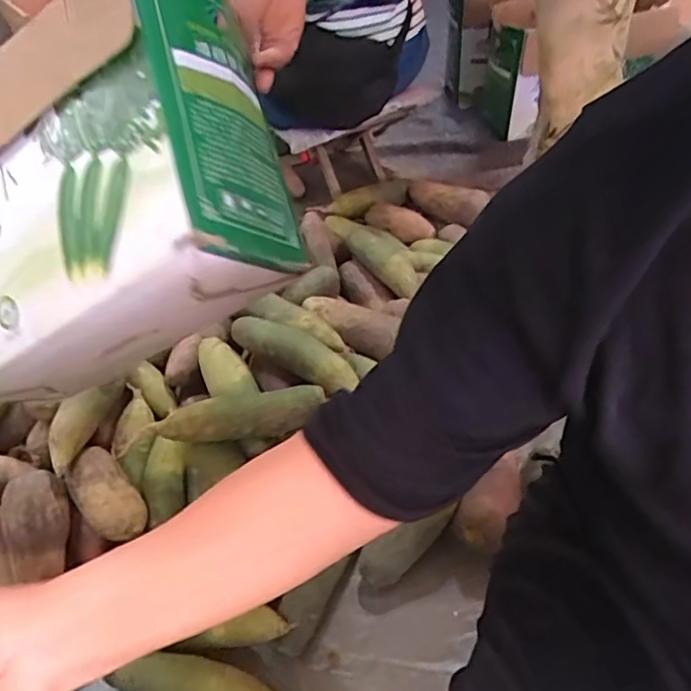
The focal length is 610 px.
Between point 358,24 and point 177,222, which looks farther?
point 358,24

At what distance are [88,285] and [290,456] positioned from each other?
215 mm

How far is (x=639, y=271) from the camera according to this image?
21.3 centimetres

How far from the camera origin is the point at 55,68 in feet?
1.806

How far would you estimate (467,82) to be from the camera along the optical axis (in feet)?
5.019

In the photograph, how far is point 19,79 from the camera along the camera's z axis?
0.554m

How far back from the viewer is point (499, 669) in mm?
357

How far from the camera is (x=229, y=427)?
2.416ft

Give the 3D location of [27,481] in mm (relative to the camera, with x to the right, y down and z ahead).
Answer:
(-388, 166, 747)

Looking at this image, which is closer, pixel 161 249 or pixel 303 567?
pixel 303 567

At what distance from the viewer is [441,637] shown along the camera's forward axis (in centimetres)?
71.6

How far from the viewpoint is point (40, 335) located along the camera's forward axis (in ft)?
1.653

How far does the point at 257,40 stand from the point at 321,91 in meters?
0.479

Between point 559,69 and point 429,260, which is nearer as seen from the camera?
point 559,69

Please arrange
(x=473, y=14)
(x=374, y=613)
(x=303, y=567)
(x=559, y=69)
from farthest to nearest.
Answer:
(x=473, y=14)
(x=559, y=69)
(x=374, y=613)
(x=303, y=567)

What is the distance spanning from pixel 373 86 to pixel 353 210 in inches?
9.29

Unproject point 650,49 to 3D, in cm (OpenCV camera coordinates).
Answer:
(70.3, -68.2, 141.2)

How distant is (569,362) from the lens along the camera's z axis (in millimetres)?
241

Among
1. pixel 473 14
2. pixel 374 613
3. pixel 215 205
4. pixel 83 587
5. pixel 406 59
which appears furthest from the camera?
pixel 473 14

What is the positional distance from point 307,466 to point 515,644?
0.542 feet

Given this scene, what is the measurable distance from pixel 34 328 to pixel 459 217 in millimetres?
849

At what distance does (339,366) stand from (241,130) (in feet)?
1.251

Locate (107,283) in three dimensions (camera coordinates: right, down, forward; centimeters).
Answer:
(-17.7, -4.6, 45.4)
